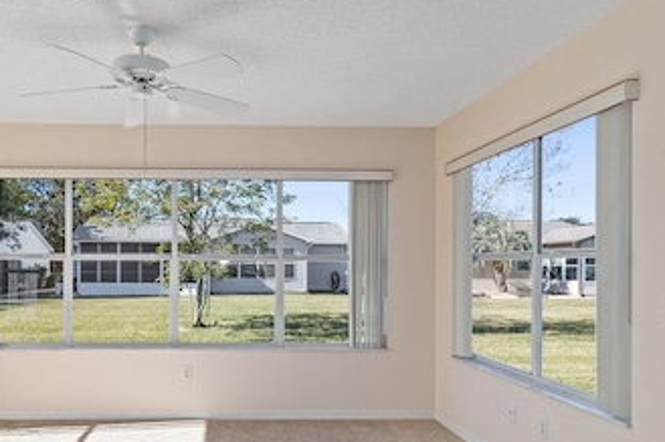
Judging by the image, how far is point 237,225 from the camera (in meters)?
5.46

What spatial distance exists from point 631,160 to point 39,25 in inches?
116

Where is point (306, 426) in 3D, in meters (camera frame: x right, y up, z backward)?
(-0.23, -1.69, -4.97)

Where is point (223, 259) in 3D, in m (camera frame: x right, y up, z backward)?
(-0.98, -0.34, -5.37)

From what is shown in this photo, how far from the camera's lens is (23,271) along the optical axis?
16.5 ft

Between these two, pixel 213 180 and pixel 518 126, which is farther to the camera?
pixel 213 180

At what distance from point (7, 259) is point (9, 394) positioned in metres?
1.16

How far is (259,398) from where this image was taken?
16.9ft

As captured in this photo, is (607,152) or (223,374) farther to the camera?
(223,374)

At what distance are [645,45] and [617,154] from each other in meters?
0.50

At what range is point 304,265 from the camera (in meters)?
5.50

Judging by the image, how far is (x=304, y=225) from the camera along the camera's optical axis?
18.2ft

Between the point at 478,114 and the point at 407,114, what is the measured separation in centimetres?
56

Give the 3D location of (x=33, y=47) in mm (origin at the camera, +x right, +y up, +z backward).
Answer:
(-1666, 966, -3317)

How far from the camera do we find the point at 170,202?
17.3ft

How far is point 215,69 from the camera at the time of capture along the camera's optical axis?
3.76 metres

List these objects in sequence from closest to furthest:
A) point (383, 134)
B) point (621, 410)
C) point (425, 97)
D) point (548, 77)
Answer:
point (621, 410), point (548, 77), point (425, 97), point (383, 134)

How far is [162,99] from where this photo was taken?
14.4 feet

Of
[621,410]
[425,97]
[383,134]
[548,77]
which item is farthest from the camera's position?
[383,134]

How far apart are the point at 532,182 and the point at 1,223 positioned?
4.19 m

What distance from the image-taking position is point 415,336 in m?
5.45

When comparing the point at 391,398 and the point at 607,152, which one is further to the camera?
the point at 391,398

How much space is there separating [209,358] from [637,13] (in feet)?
12.3
